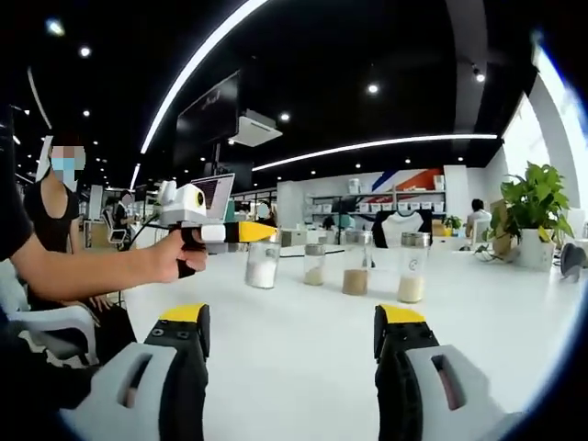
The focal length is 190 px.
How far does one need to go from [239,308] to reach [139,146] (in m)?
5.553

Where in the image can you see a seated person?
(55, 193)

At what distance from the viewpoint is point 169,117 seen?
2.877 m

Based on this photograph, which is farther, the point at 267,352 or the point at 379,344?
the point at 267,352

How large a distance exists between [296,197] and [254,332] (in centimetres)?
574.0

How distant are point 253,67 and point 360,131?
2.636m

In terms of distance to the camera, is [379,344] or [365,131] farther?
[365,131]

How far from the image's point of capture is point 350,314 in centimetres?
25.4

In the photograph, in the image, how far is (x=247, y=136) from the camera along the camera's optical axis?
10.900 feet

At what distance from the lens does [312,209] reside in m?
5.828

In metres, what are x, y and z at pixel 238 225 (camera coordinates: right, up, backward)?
(-0.069, -0.007, -0.243)

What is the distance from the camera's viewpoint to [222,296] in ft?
1.018

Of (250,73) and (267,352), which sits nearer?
(267,352)

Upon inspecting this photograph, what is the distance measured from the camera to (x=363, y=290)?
0.330m

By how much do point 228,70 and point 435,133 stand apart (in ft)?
13.532

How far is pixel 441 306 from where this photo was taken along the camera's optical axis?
0.227 metres

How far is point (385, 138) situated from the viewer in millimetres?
3720

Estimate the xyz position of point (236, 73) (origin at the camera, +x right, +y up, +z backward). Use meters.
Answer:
(-0.257, 0.675, -0.682)
